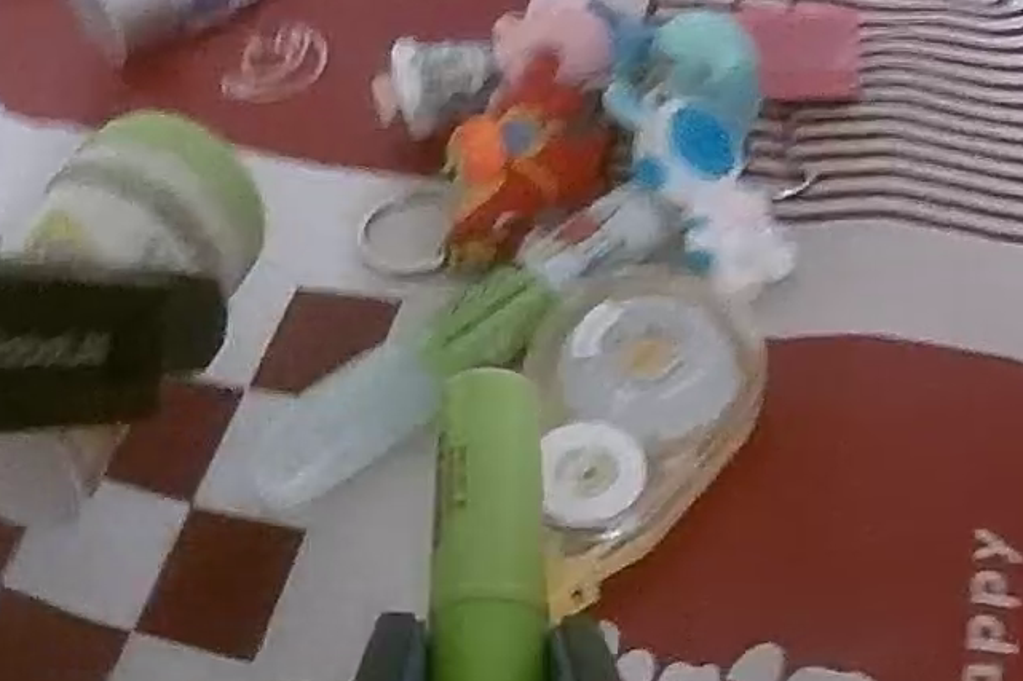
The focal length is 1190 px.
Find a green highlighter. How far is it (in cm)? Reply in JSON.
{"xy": [484, 589], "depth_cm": 13.7}
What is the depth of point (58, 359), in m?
0.128
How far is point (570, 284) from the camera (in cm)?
26.0
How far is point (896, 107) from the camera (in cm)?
30.2
